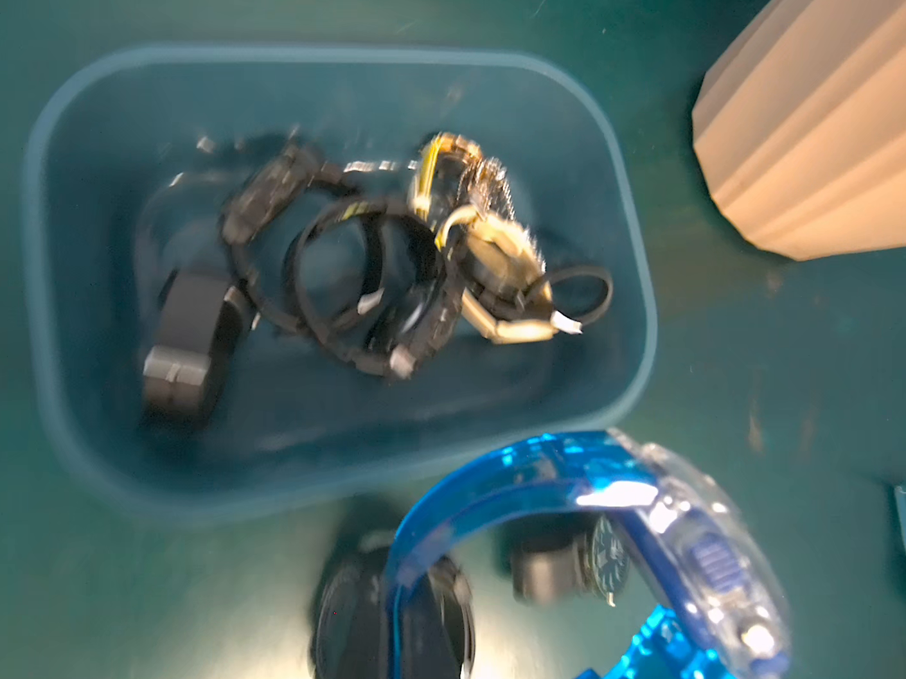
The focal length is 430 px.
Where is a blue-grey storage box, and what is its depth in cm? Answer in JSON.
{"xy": [315, 432], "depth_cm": 21.1}
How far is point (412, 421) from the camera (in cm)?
22.3
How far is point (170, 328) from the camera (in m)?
0.159
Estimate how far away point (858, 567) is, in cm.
28.3
